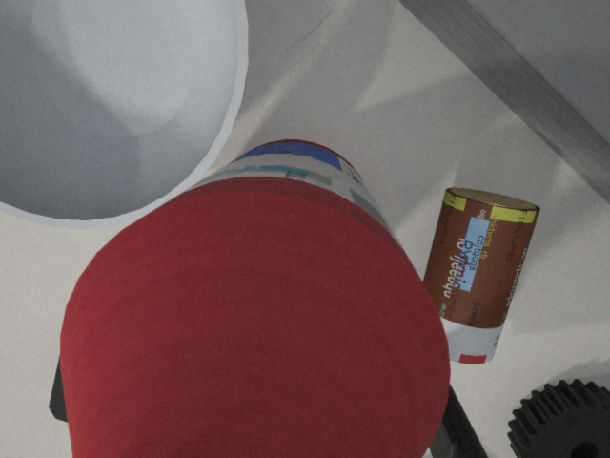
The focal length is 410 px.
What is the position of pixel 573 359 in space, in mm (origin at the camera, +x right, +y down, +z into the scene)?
(123, 60, 189)

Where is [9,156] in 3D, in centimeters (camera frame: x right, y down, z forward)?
(-10.6, -2.6, 14.7)

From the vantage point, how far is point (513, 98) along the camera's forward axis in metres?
0.147

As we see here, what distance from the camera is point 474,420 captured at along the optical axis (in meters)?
0.200

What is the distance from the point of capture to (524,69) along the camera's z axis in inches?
4.73

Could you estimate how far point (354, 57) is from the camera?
156mm

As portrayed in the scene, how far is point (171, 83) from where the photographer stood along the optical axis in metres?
0.157

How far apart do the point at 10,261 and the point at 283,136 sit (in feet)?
0.445

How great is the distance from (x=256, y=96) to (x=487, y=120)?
0.091 m

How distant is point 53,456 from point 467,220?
0.236 metres

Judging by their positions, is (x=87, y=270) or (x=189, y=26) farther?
(x=189, y=26)

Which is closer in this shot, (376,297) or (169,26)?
(376,297)

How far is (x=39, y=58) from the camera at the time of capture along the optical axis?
0.511 feet

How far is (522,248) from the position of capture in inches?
5.66

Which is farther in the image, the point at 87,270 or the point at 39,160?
the point at 39,160

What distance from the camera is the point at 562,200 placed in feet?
0.552

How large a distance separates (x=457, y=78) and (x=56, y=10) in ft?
0.496
